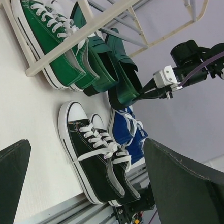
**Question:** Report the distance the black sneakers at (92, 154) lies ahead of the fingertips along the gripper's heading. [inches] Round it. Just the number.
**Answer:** 6

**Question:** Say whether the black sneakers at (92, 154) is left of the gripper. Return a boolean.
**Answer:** false

